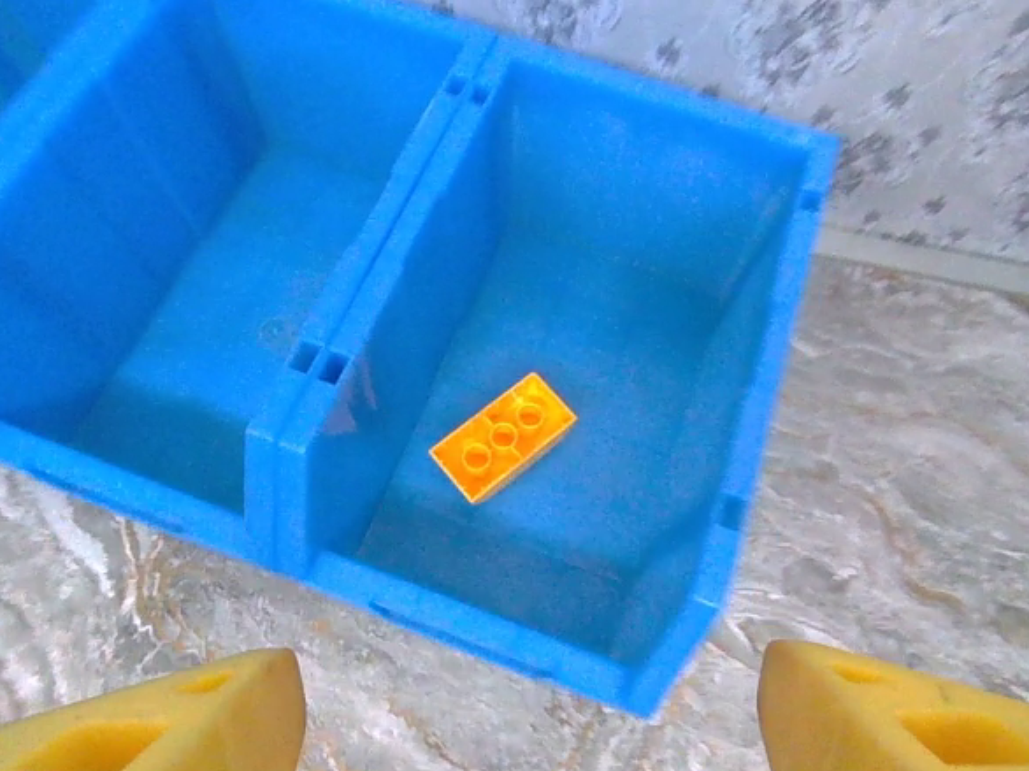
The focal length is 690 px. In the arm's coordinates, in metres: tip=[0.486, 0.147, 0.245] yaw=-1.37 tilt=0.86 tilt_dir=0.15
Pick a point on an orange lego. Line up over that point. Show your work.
Orange lego: at (520, 425)
Going straight down, the gripper lands at: (508, 712)
Error right in the picture ~ 0.006 m
Error up in the picture ~ 0.122 m
Picture right, in the arm's axes = (cos(yaw), sin(yaw)) = (cos(-1.37), sin(-1.37)) = (0.199, -0.980)
Picture up, in the arm's axes = (-sin(yaw), cos(yaw)) = (0.980, 0.199)
Move = error right * picture right + error up * picture up = 0.006 * (0.199, -0.980) + 0.122 * (0.980, 0.199) = (0.121, 0.018) m
Target = tip + move = (0.486, 0.147) + (0.121, 0.018) = (0.607, 0.165) m
Length of the move = sqrt(0.121**2 + 0.018**2) = 0.122 m
Lined up before the move (within 0.02 m)? 0.122 >= 0.02, so no
